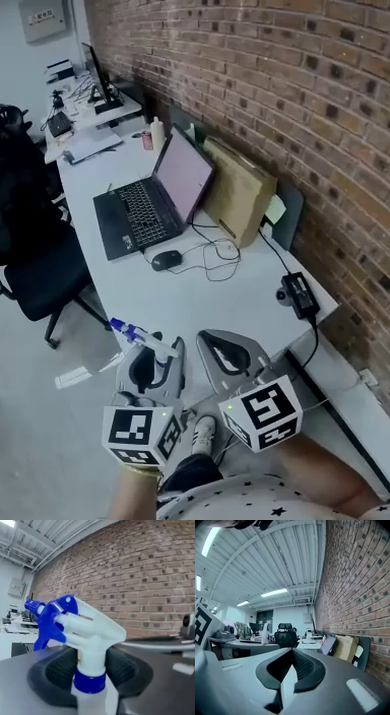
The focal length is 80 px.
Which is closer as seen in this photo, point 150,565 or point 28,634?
point 150,565

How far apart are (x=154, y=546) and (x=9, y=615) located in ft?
8.061

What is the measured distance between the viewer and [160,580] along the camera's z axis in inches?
21.08

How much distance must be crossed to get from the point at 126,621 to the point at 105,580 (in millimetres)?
428

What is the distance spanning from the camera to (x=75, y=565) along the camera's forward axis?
1072mm

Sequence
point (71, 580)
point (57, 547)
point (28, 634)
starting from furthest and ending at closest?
1. point (57, 547)
2. point (71, 580)
3. point (28, 634)

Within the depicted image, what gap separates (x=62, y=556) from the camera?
4.420 feet

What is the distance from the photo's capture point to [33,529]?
86.7 centimetres

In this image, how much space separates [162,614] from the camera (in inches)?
20.67

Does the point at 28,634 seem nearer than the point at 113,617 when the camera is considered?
No

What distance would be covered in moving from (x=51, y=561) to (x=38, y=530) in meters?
0.798

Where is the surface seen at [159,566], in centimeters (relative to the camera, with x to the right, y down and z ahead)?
(50.9, -37.6, 53.6)

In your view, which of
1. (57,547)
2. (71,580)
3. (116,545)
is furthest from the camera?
(57,547)

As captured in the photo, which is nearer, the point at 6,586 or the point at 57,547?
the point at 57,547

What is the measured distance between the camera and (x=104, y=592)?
778mm

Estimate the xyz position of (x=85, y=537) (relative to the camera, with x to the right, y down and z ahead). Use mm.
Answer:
(-178, -1352, 1054)

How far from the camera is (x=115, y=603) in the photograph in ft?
2.337

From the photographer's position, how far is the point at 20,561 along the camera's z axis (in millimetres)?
1574

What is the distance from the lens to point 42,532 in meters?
1.036

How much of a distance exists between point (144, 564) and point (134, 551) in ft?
0.609

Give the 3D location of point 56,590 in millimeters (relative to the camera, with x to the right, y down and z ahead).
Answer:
(-668, -417, 1228)

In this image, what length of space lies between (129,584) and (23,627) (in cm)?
143.9

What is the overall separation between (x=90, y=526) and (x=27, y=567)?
2.511 m
